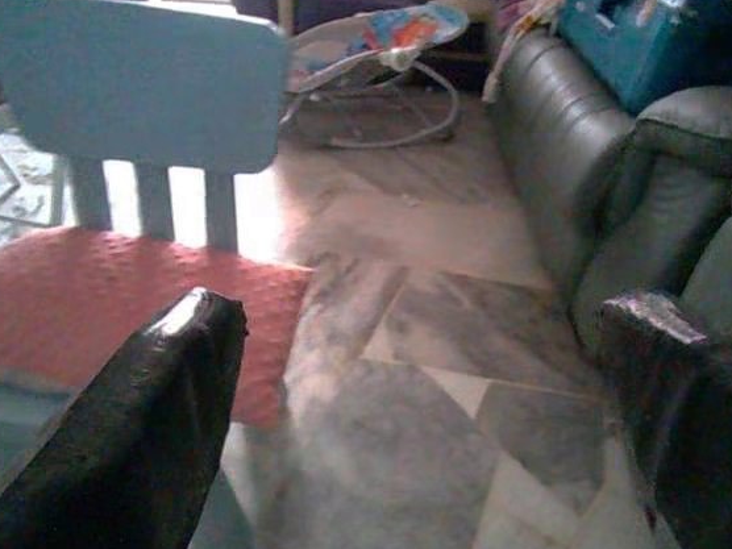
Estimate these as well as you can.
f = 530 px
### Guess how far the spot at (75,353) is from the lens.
Depth: 56.1 centimetres.

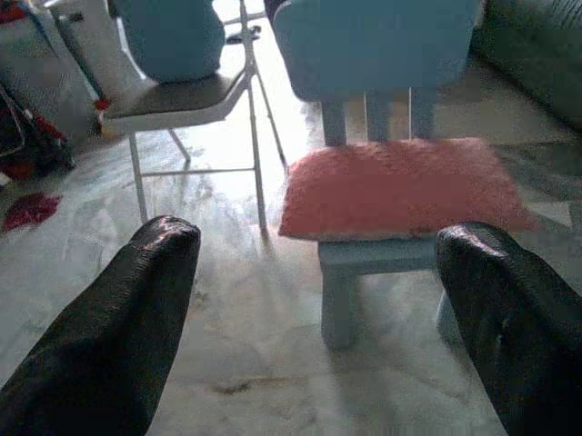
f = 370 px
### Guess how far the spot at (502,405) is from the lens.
Depth: 7.4 centimetres.

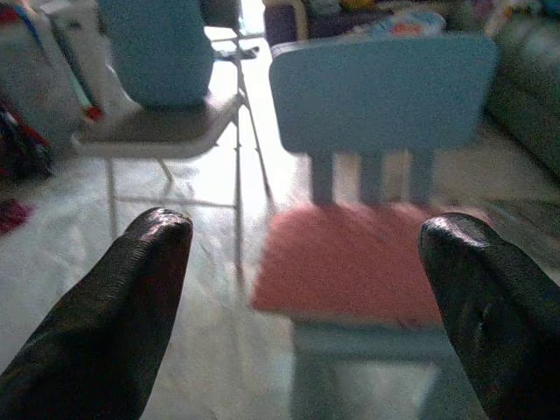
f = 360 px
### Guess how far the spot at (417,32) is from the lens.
Depth: 153.9 centimetres.

